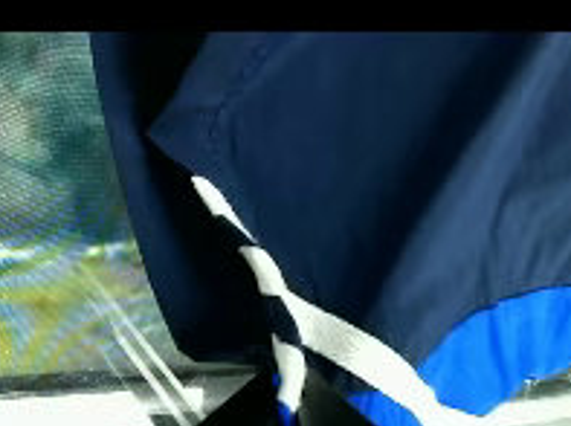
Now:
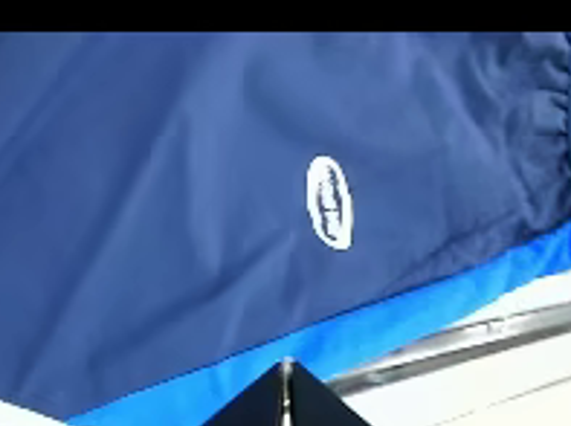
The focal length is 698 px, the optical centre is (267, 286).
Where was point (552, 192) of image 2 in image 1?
out of view
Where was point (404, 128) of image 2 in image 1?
out of view
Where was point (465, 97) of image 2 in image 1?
out of view
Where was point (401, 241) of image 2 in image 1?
out of view
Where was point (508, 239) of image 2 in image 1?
out of view
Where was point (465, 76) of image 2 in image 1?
out of view
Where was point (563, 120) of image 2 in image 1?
out of view
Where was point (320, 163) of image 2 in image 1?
out of view
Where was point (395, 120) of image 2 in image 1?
out of view
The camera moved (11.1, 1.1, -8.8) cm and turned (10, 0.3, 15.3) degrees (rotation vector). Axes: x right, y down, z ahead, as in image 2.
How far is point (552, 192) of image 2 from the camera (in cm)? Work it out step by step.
Match in image 1: out of view, so can't triangulate
Estimated depth ≈ 49.3 cm
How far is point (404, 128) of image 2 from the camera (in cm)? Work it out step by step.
Match in image 1: out of view, so can't triangulate
Estimated depth ≈ 41.5 cm
